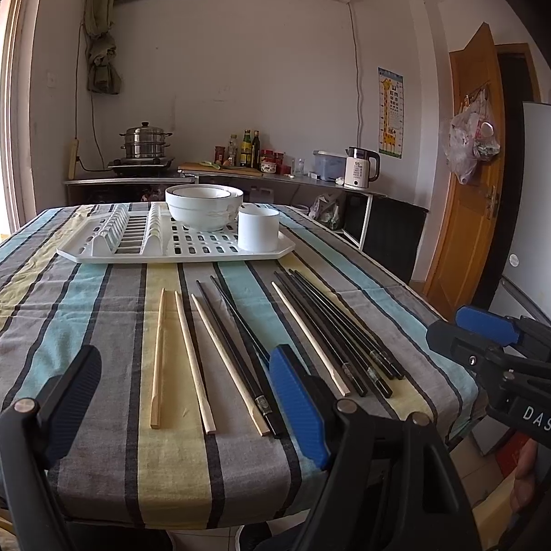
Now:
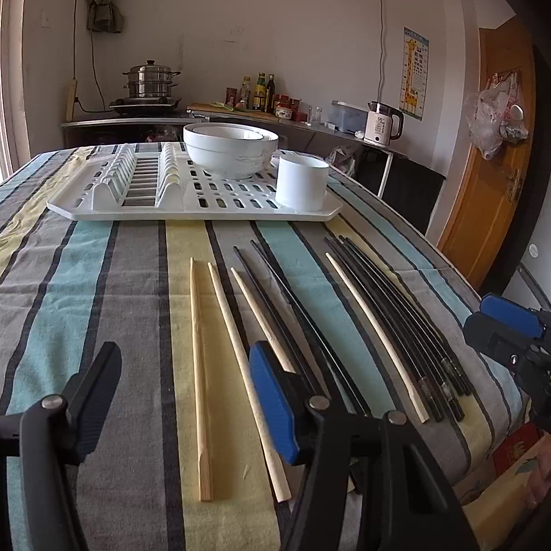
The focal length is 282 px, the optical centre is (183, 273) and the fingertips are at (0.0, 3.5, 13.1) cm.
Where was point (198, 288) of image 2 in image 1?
[165, 307]
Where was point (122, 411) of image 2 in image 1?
[107, 375]
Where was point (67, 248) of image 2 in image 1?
[73, 282]
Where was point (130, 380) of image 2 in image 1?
[113, 358]
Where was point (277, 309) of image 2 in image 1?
[221, 320]
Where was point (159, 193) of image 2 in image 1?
[144, 244]
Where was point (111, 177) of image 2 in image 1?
[107, 231]
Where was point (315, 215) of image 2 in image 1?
[268, 254]
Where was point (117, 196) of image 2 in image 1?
[111, 246]
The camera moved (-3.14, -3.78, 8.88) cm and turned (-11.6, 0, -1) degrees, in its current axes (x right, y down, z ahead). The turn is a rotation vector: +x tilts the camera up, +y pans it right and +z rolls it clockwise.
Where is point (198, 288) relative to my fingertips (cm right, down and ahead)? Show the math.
Match in image 1: (165, 307)
Lens distortion: small
With the camera's turn undone = (165, 307) rotated by (11.6, 0, 1) degrees = (165, 249)
Parallax in y = 249 − 288 = -39 px
Pixels from centre = 249 − 273 = -24 px
Depth = (focal length × move down − pixels from centre × move ahead) ÷ parallax = (282 × (-3.78) − (-24) × 8.88) ÷ (-39) = (-1065.96 − (-213.12)) ÷ (-39) = -852.84 ÷ (-39) = 21.9 cm
Right of the camera = (x − centre x) × depth ÷ focal length = (198 − 183) × 21.9 ÷ 282 = 1.2 cm
Down from the camera = (y − centre y) × depth ÷ focal length = (288 − 273) × 21.9 ÷ 282 = 1.2 cm
From the fingertips = (right, down, depth) − fingertips = (1.2, 1.2, 21.9) − (0.0, 3.5, 13.1) = (1.2, -2.3, 8.8) cm
Between the fingers? no
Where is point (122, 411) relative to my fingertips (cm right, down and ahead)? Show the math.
Match in image 1: (107, 375)
Lens distortion: significant, but it mostly cancels in the depth
With the camera's turn undone = (107, 375) rotated by (11.6, 0, 1) degrees = (110, 313)
Parallax in y = 313 − 411 = -98 px
Pixels from centre = 313 − 273 = 40 px
Depth = (focal length × move down − pixels from centre × move ahead) ÷ parallax = (282 × (-3.78) − 40 × 8.88) ÷ (-98) = (-1065.96 − 355.2) ÷ (-98) = -1421.16 ÷ (-98) = 14.5 cm
Right of the camera ≈ -3.5 cm
Down from the camera ≈ 7.9 cm
From the fingertips = (right, down, depth) − fingertips = (-3.5, 7.9, 14.5) − (0.0, 3.5, 13.1) = (-3.5, 4.4, 1.4) cm
Between the fingers? no
